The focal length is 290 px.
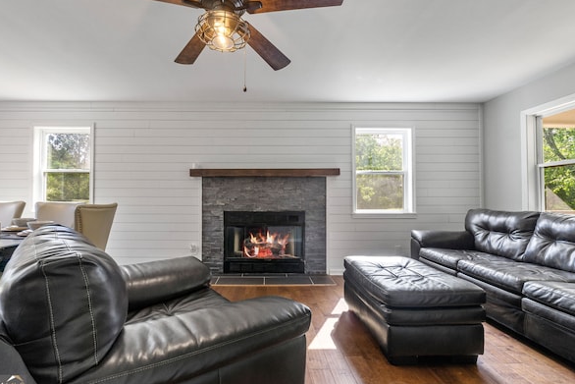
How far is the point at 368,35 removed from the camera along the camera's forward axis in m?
2.49

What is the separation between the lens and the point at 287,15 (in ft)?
7.17

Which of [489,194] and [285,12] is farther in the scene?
[489,194]

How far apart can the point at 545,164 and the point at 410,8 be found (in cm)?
275

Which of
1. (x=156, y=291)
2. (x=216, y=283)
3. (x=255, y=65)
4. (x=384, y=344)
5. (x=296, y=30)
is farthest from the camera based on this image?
(x=216, y=283)

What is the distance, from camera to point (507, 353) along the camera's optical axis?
2.14 meters

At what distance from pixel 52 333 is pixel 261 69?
2919mm

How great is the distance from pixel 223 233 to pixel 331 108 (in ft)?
7.74

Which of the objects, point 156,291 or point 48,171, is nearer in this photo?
point 156,291

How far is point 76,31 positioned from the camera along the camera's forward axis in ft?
7.63

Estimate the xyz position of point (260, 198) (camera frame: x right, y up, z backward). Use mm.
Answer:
(-388, -95, -4156)

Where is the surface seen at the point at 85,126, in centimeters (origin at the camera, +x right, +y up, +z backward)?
(-288, 94, -408)

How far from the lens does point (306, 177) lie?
4.22 meters

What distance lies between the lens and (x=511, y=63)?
3059 millimetres

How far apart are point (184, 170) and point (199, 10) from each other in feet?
7.99

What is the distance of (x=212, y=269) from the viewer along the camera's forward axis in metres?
4.10

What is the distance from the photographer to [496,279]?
2492 mm

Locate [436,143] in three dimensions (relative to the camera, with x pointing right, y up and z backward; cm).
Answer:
(215, 70, -435)

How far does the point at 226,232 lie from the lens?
416 cm

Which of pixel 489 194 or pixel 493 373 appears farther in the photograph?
pixel 489 194

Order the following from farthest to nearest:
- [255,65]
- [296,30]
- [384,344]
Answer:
[255,65] > [296,30] > [384,344]

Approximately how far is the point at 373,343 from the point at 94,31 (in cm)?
328

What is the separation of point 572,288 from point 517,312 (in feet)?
1.37
